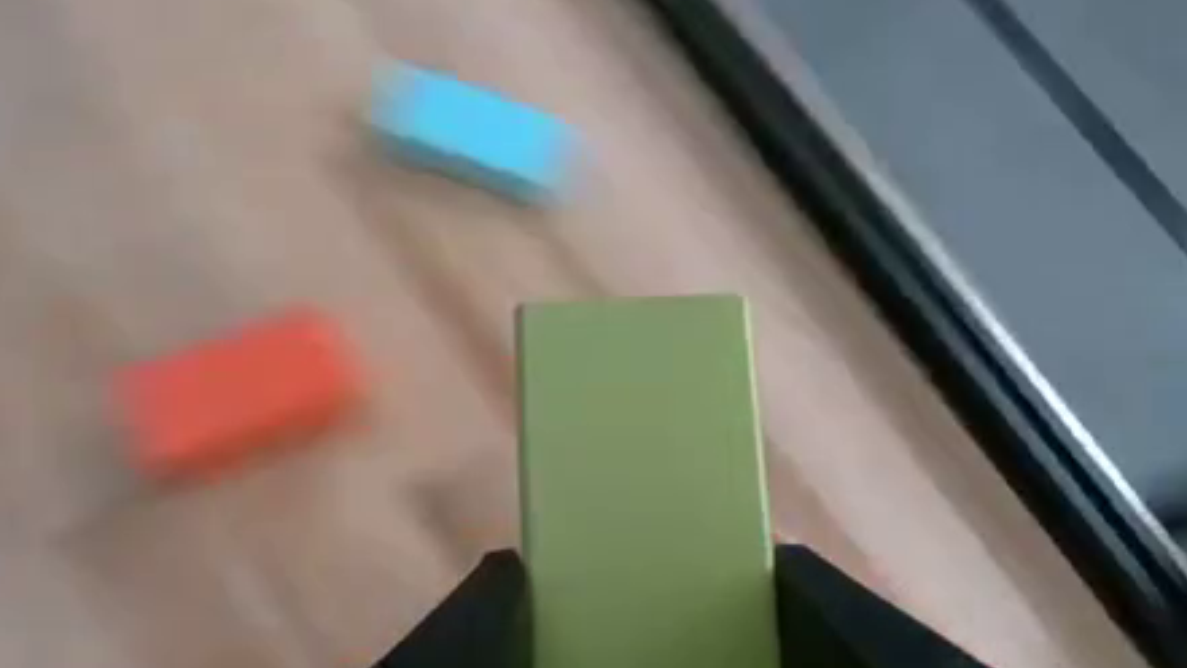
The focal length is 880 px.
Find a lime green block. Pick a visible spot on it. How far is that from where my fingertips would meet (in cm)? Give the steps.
Where the fingertips would meet: pixel (645, 590), depth: about 10.9 cm
Lime green block: pixel (650, 545), depth: about 10.0 cm
Ahead = object depth - fingertip depth = 10.0 - 10.9 = -0.9 cm
Right of the fingertips: about 0.0 cm
Down from the fingertips: about -0.7 cm
Distance = sqrt(ahead^2 + right^2 + down^2) = sqrt((-0.9)^2 + 0.0^2 + (-0.7)^2) = 1.1 cm
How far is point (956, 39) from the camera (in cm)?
166.5
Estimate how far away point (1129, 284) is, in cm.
157.5
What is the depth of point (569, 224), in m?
0.317
